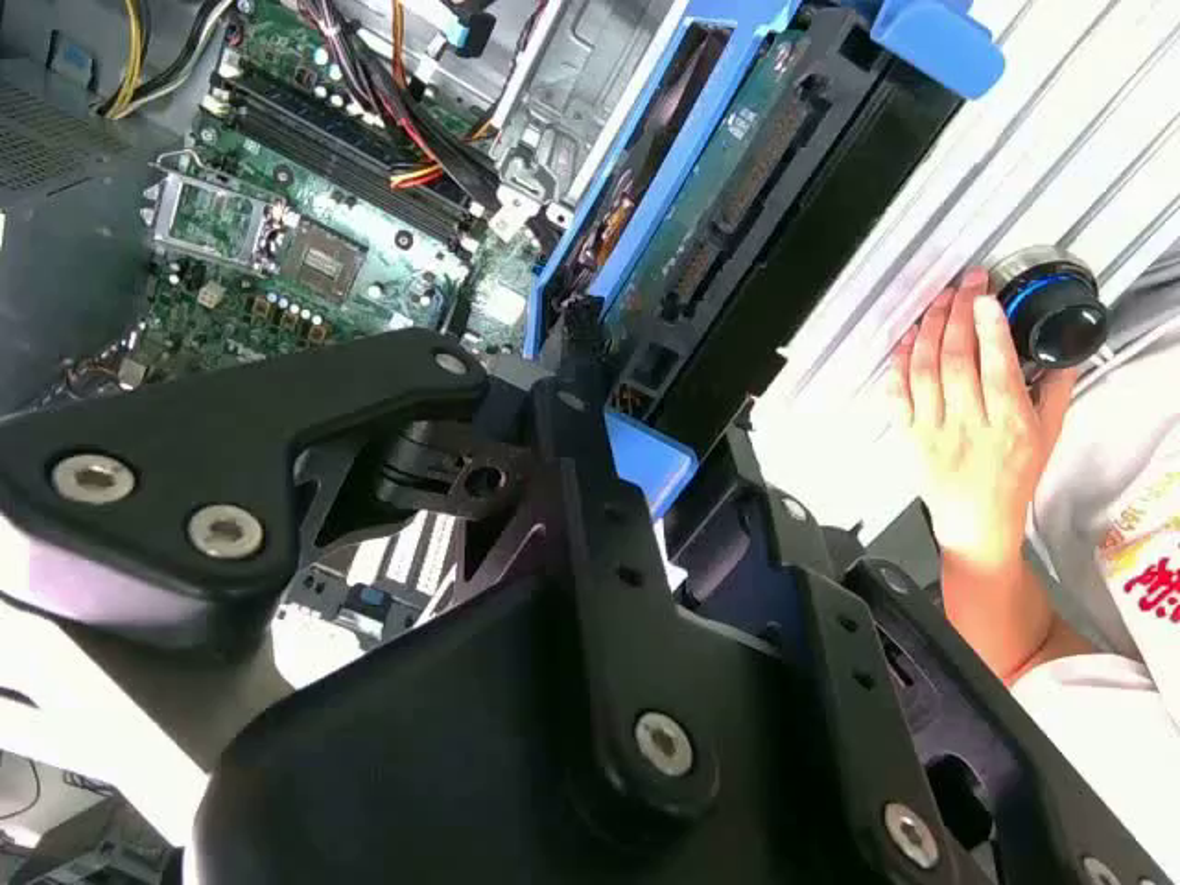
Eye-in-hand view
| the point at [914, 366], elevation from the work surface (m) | 0.025 |
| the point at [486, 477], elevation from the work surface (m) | 0.351 |
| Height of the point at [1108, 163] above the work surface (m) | 0.000 |
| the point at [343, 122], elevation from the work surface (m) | 0.023 |
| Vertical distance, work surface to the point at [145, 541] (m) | 0.396 |
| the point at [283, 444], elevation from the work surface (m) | 0.377 |
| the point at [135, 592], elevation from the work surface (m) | 0.399 |
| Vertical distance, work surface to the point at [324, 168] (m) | 0.018 |
